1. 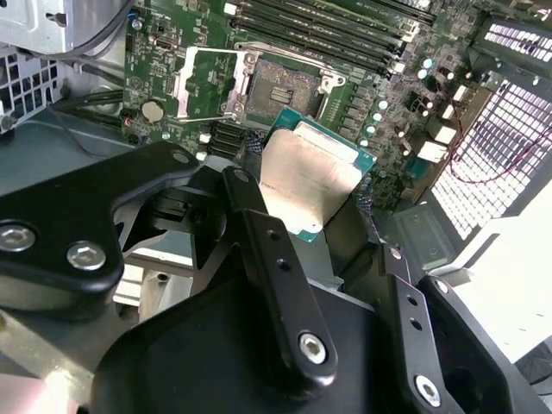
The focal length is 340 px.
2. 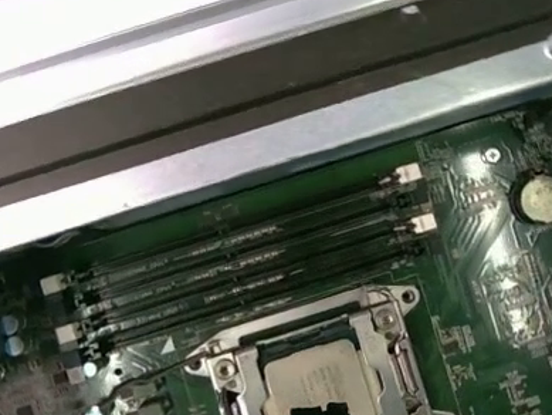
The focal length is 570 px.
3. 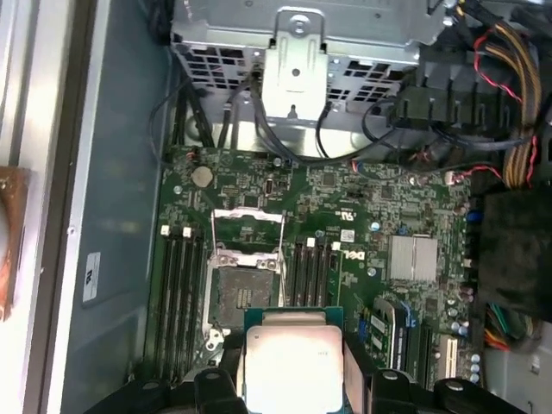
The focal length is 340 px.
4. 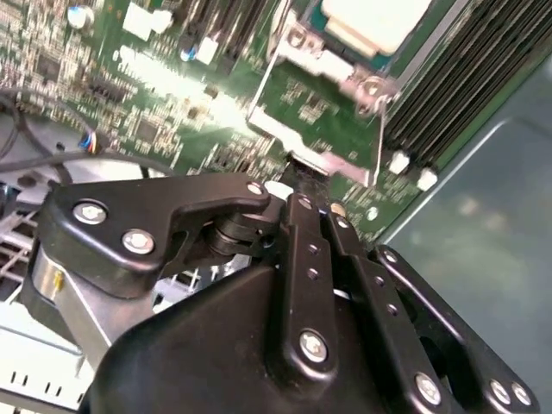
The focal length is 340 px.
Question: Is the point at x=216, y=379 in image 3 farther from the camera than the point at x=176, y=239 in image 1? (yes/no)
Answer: no

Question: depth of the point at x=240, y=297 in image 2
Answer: around 9.3in

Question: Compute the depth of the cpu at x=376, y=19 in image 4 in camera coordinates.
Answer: around 6.2in

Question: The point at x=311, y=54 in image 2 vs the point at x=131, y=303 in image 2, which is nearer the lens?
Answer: the point at x=311, y=54 in image 2

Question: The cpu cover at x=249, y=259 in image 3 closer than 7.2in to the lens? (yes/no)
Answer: no

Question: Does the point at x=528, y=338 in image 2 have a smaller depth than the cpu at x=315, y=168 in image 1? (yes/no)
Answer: no

